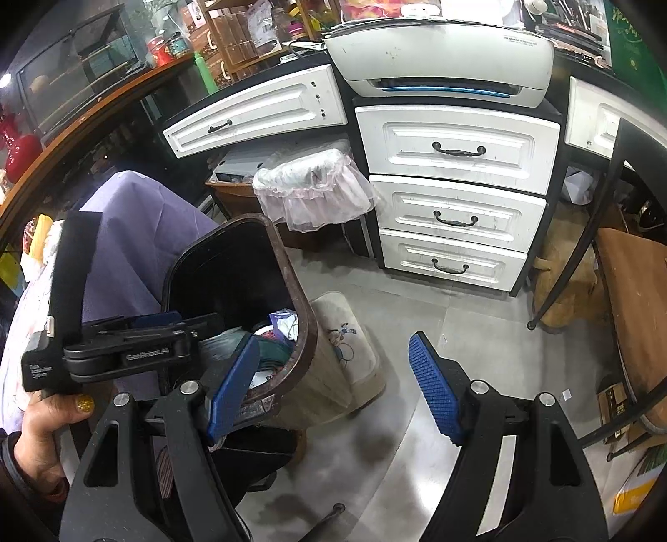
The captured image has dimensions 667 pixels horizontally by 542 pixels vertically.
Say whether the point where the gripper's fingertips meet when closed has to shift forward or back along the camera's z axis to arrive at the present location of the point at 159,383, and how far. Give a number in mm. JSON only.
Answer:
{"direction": "forward", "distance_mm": 96}

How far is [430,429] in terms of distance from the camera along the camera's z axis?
547mm

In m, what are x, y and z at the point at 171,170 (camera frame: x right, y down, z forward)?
(-1.101, -0.670, 1.394)

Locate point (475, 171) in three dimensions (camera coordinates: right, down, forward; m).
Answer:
(0.295, -0.205, 0.451)

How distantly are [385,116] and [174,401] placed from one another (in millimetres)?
542

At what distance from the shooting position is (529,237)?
1.583ft

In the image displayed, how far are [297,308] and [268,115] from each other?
53.3cm

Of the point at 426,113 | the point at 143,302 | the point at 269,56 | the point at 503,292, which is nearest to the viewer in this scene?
the point at 143,302

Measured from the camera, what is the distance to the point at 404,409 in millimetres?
606

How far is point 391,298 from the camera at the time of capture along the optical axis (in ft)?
2.76

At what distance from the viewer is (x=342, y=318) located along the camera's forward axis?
58.2 cm

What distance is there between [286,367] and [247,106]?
63.6cm

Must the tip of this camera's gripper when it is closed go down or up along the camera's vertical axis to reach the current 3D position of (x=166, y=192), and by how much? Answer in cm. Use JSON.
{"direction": "up", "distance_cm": 17.9}

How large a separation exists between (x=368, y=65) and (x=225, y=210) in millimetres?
920

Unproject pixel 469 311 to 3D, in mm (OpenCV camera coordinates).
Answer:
(430, 134, 726)

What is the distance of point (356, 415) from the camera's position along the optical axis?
628mm

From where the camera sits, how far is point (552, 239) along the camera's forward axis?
53.7cm

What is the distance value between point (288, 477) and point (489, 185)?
0.91 metres

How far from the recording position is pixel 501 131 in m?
0.35

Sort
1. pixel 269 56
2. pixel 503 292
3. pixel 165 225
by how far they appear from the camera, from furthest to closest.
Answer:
pixel 503 292 > pixel 269 56 > pixel 165 225

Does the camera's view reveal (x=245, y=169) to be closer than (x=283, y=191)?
No

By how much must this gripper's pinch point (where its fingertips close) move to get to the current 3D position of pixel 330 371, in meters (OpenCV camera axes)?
(-0.006, 0.108, 0.213)

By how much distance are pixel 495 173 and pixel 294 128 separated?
470mm

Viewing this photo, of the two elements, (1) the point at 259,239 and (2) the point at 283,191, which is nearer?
(1) the point at 259,239

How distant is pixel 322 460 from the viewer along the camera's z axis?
0.56 m

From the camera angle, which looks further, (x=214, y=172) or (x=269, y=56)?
(x=214, y=172)

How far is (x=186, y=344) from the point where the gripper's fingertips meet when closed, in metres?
0.09
